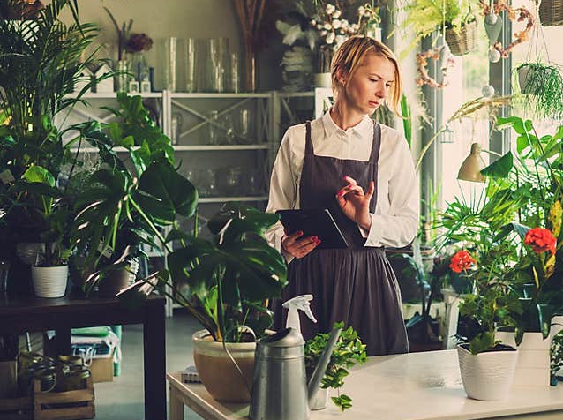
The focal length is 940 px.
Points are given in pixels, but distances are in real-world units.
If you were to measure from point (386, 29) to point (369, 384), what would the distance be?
13.7ft

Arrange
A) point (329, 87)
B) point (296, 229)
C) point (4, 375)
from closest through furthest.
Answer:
point (296, 229), point (4, 375), point (329, 87)

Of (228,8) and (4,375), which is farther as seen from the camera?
(228,8)

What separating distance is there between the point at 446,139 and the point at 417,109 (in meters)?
0.38

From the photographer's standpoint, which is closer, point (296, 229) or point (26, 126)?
point (296, 229)

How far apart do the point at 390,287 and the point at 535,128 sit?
2.32 meters

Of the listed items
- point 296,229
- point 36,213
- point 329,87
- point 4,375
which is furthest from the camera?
point 329,87

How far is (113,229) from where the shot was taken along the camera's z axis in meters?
2.53

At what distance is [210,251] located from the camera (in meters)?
2.10

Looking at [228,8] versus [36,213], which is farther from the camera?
[228,8]

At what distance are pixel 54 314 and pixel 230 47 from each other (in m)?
4.54

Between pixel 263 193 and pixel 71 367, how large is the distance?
10.7 ft

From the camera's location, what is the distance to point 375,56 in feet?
9.90

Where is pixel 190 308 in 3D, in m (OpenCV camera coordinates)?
(-0.22, 0.24, 2.27)

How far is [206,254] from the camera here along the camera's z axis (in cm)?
211

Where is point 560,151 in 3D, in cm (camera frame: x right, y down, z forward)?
(88, -18, 298)

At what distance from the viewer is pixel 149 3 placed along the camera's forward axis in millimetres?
7291

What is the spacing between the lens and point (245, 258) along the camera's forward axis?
2108 mm

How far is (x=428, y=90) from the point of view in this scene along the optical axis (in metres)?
6.25

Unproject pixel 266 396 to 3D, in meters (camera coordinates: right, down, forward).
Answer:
(-0.03, 0.40, 2.04)

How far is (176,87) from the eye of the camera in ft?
24.1

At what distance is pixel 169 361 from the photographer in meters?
5.75

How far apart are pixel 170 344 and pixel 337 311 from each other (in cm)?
340
